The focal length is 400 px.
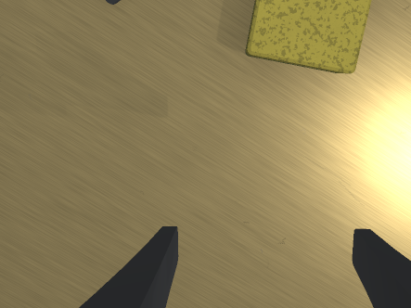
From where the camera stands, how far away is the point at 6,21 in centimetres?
27.8

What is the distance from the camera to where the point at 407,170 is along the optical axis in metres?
0.283

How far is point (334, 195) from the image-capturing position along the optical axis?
0.290m

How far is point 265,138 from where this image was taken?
0.284 meters

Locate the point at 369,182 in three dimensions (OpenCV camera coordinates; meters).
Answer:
(0.122, 0.021, 0.286)

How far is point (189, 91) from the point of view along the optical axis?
0.281 m

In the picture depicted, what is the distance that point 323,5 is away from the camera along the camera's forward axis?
23.0 centimetres

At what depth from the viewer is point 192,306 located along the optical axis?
12.44 inches

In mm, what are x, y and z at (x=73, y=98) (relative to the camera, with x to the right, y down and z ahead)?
(-93, -40, 287)

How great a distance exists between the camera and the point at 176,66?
0.277 metres

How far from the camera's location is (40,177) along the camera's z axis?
11.84 inches

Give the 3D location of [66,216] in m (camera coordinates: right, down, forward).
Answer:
(-0.102, 0.046, 0.306)
